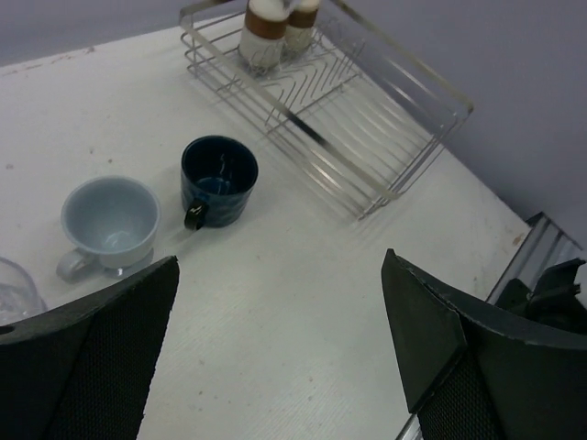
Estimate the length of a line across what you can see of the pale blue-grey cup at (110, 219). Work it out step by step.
Real size ≈ 9.4 cm
Opposite edges: (106, 270), (114, 176)
Apparent size = √((114 − 106)² + (270 − 176)²) = 94 px
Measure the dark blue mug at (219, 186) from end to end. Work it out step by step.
Real size ≈ 11.3 cm
Opposite edges: (218, 135), (221, 226)
Apparent size = √((221 − 218)² + (226 − 135)²) = 91 px
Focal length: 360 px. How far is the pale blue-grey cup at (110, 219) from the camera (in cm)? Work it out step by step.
Distance from the camera = focal length × real size ÷ apparent size = 360 × 9.4 ÷ 94 = 36.0 cm
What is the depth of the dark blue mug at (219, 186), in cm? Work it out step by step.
Distance from the camera = focal length × real size ÷ apparent size = 360 × 11.3 ÷ 91 = 44.7 cm
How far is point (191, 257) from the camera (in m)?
0.437
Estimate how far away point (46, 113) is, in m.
0.470
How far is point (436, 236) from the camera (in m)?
0.581
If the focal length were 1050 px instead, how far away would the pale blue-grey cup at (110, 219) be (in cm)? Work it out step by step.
Distance from the camera = focal length × real size ÷ apparent size = 1050 × 9.4 ÷ 94 = 105.0 cm
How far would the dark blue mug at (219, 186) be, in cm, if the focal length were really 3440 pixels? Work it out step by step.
Distance from the camera = focal length × real size ÷ apparent size = 3440 × 11.3 ÷ 91 = 427.2 cm
